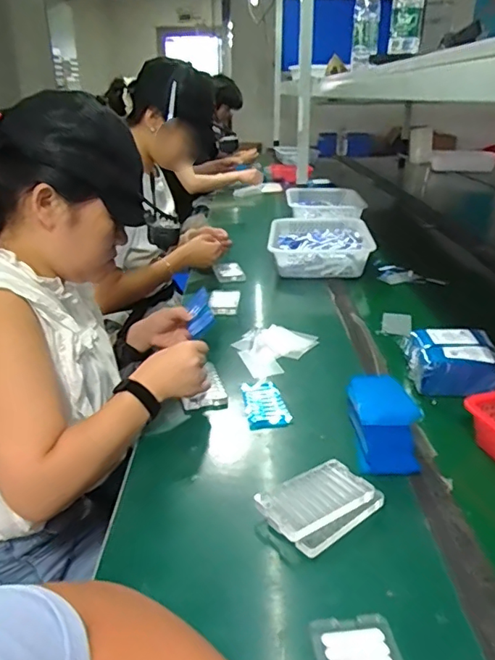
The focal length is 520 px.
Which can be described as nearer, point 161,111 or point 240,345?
point 240,345

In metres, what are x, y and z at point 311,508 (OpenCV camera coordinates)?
(0.067, 0.190, 0.555)

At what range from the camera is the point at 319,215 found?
1768mm

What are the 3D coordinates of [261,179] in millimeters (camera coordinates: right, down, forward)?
(70, -754, 2641)

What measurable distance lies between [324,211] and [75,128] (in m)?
1.23

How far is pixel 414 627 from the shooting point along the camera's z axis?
0.46 meters

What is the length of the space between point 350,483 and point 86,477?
315 mm

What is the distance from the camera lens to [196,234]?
54.17 inches

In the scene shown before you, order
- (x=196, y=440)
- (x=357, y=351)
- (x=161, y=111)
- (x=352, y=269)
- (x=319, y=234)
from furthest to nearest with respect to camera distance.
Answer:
(x=319, y=234) > (x=352, y=269) > (x=161, y=111) > (x=357, y=351) > (x=196, y=440)

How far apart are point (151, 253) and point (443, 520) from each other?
0.97m

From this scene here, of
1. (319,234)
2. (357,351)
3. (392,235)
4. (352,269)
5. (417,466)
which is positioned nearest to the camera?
(417,466)

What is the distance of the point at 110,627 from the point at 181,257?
1052 mm

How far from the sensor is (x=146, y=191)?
31.32 inches

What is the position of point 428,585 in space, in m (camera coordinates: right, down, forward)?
(0.172, 0.242, 0.498)

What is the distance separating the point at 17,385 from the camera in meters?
0.71

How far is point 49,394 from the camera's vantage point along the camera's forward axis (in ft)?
2.43

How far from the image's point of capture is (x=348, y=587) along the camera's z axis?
49.8 cm

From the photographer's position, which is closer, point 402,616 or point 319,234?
point 402,616

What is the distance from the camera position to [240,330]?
1.05 m

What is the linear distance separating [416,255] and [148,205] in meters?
1.76

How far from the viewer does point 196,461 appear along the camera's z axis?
68.1 centimetres

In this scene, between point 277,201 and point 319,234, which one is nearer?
point 319,234

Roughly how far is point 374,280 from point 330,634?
1021mm
